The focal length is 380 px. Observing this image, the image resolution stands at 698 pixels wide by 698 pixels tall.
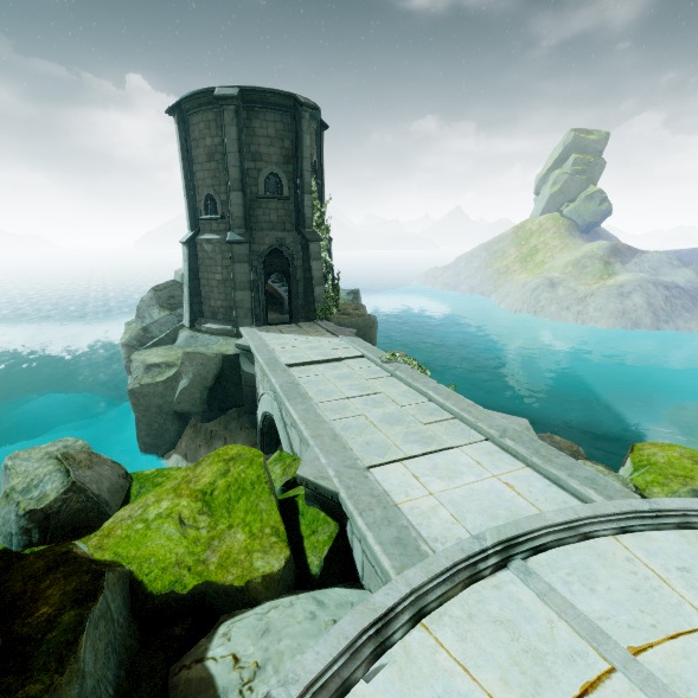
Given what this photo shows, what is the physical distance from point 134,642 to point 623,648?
5264mm

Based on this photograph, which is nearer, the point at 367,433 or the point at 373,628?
the point at 373,628

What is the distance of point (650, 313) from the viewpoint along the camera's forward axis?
38.6m

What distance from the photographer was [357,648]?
12.0 feet

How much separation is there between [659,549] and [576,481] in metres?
1.29

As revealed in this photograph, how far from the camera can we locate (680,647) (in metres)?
3.84

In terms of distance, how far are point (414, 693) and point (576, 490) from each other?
162 inches

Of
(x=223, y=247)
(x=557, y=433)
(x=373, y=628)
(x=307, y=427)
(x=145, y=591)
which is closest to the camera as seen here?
(x=373, y=628)

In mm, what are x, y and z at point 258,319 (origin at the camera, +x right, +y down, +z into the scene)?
(-4280, -1402, 17832)

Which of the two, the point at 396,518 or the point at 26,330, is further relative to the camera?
the point at 26,330

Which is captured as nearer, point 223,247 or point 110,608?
point 110,608

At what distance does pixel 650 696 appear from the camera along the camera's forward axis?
341cm

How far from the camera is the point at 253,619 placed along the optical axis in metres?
4.75

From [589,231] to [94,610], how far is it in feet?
241

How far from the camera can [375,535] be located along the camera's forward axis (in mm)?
5043

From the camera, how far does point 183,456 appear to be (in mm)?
15297

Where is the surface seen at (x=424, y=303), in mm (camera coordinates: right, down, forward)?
(12756, -7621, 64603)

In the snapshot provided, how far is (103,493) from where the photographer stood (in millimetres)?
6734

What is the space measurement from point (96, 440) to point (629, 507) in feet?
81.9

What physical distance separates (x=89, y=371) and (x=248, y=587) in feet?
205

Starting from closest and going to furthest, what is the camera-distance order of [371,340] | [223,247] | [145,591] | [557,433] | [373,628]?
[373,628] → [145,591] → [223,247] → [371,340] → [557,433]

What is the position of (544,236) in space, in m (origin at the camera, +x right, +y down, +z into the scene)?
(30.69, -17.72, 60.65)

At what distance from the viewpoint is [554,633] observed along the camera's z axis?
13.0ft
